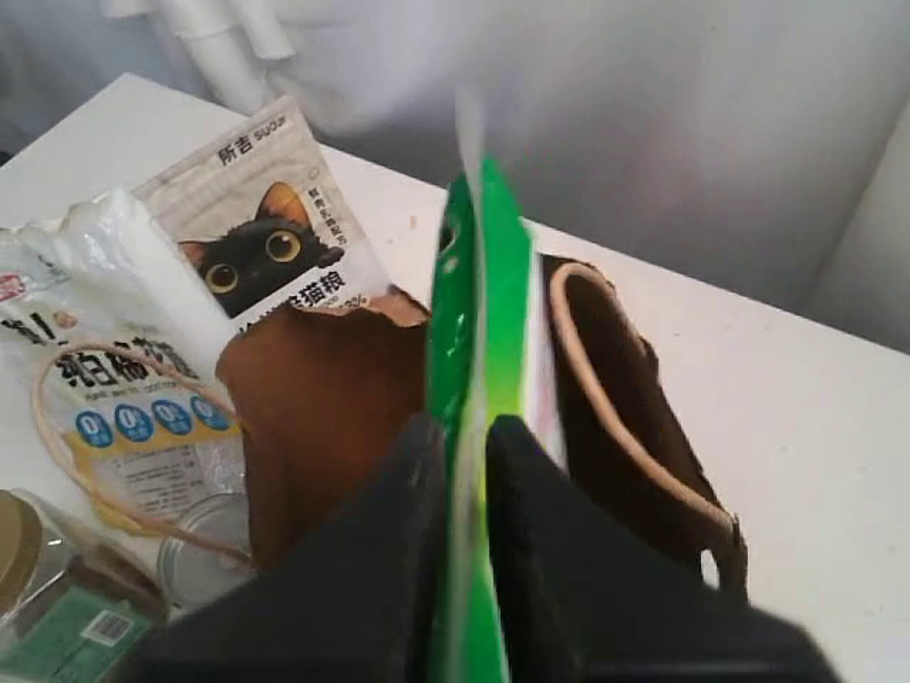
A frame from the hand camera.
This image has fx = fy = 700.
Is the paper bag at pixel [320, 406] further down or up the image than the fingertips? Up
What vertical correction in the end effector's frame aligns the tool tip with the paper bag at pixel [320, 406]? Down by 0.103 m
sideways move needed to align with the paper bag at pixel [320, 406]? Left by 0.070 m
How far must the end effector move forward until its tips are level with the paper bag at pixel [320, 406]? 0.232 m
